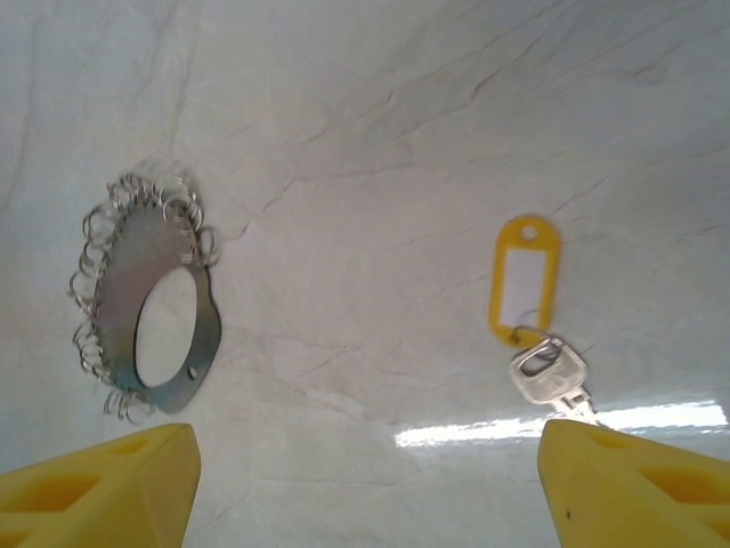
Please compare pixel (x=270, y=411) and the yellow tag at pixel (x=525, y=279) and say which is nearer to the camera. Answer: The yellow tag at pixel (x=525, y=279)
Estimate the true distance between the yellow tag at pixel (x=525, y=279) and pixel (x=403, y=200). Roughly is fine. Write numbers in words. Answer: Two inches
Could you estimate how far the key at pixel (x=550, y=377) is from the camera? Roughly is fine. Write numbers in words. Answer: Seven inches
Not the pixel distance, the real one: how far is pixel (x=526, y=260) from pixel (x=569, y=407)? Roughly is fine. Write numbers in words. Answer: Two inches
Pixel (x=403, y=200) is how far from the camera? Roughly is fine. Write numbers in words. Answer: Seven inches
I'd like the distance from the camera to pixel (x=569, y=407). Roughly is fine. Write numbers in words. Answer: Six inches
How far from the camera would you say pixel (x=95, y=408) is? Roughly is fine. Write numbers in words. Answer: Fifteen inches
Please tell me the depth of pixel (x=24, y=452) as seen from the camera. Roughly is fine. Write numbers in words. Answer: Nineteen inches
